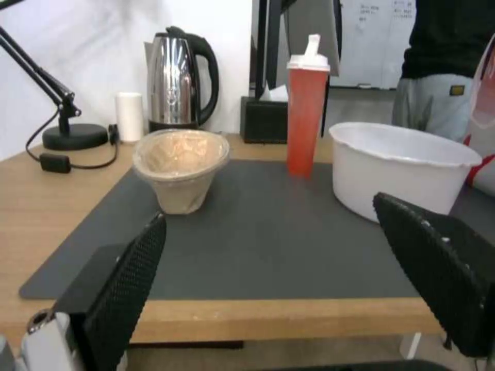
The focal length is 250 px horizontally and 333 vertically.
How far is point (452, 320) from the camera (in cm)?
7.7
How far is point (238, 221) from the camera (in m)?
0.38
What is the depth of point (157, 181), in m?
0.32
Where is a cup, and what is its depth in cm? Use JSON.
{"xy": [308, 68], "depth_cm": 47.7}
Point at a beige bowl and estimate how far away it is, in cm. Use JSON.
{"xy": [179, 161], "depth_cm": 48.2}
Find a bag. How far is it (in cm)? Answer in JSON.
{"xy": [480, 138], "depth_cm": 51.7}
